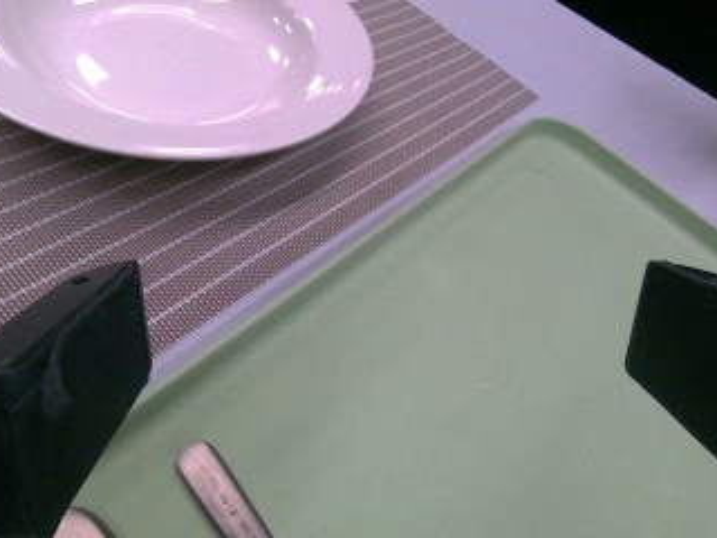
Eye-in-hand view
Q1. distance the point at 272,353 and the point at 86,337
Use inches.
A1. 4.7 inches

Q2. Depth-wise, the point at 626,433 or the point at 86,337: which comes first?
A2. The point at 86,337

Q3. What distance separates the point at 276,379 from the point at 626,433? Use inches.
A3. 6.0 inches

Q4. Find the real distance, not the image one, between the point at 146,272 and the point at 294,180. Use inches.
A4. 3.5 inches

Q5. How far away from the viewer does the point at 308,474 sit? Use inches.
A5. 6.5 inches

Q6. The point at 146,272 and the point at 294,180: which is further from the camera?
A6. The point at 294,180

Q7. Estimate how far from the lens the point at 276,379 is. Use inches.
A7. 7.1 inches

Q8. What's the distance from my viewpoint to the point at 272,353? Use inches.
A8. 7.3 inches

